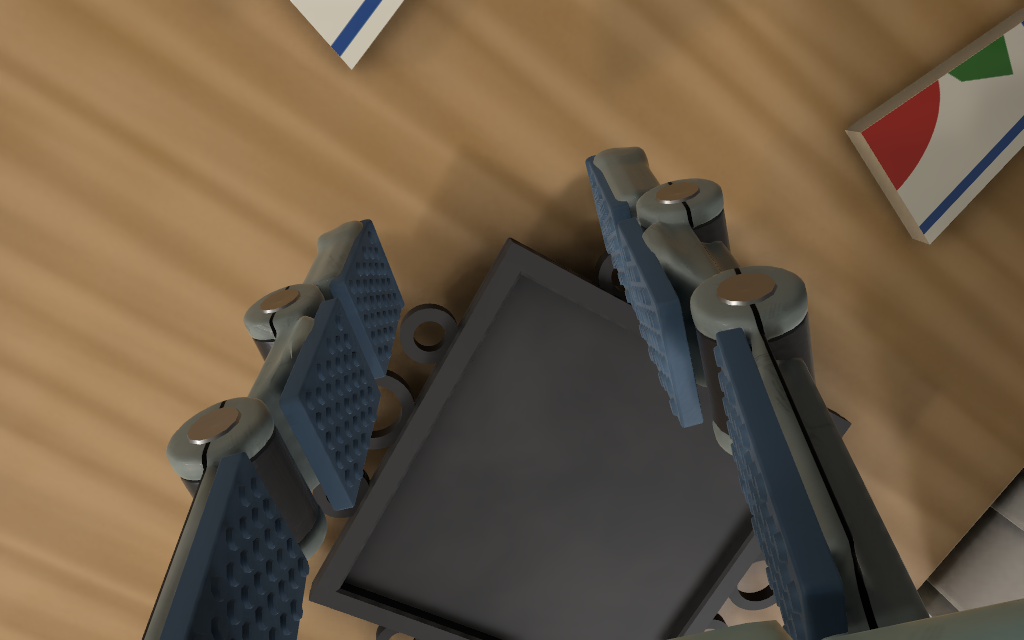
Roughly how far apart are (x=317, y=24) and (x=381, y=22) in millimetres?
17

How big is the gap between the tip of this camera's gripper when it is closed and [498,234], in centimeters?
7.9

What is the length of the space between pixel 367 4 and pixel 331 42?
14 millimetres

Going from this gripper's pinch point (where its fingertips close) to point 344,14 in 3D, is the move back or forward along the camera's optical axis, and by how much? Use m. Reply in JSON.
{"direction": "forward", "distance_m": 0.042}

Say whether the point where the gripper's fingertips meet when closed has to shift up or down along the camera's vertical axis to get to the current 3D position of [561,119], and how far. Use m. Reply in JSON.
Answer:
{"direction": "up", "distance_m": 0.051}

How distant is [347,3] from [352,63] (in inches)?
0.61

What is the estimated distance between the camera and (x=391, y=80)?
0.228 metres

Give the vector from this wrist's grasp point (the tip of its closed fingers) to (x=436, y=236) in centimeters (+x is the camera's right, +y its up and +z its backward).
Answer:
(-1.9, 1.6, -7.5)

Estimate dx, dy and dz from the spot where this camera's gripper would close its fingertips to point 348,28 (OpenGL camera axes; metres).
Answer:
(-0.040, 0.069, -0.043)

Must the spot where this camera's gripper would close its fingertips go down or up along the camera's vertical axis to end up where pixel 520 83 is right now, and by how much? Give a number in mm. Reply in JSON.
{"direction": "up", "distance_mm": 60}

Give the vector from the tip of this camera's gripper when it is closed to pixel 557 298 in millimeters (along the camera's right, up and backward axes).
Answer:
(18, -4, -73)

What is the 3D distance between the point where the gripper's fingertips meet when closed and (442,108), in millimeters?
83

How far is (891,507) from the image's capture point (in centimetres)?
30.7

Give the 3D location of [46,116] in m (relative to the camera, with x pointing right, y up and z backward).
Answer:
(-0.129, 0.056, -0.217)

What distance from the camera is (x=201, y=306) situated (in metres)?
0.240

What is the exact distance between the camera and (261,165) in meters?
0.230

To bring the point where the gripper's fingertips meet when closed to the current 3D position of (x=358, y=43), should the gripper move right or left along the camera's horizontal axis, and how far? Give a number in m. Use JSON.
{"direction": "left", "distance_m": 0.038}

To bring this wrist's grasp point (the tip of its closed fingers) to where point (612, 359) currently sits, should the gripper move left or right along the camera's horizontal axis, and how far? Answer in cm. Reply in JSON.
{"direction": "right", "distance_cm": 3.7}

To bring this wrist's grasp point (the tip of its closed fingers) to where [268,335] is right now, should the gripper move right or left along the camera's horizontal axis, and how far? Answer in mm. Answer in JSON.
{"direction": "left", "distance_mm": 42}

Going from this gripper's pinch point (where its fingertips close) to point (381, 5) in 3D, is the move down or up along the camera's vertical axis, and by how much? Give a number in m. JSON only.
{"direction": "up", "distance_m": 0.075}
